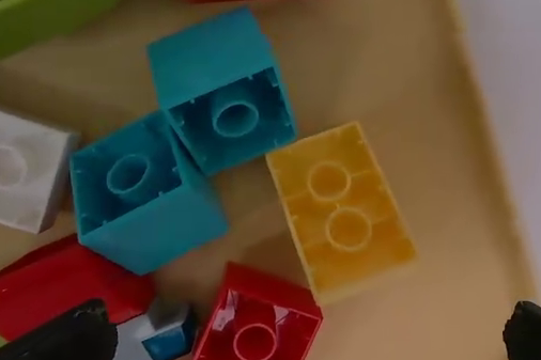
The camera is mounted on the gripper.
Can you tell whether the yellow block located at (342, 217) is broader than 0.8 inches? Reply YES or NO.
YES
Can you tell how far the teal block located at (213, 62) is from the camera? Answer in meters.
The depth is 0.111 meters.
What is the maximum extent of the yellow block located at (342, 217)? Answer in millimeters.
Roughly 48 millimeters.
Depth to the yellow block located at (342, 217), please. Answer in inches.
It's roughly 4.9 inches from the lens.
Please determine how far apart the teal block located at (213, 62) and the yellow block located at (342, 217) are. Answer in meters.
Close to 0.057 meters.
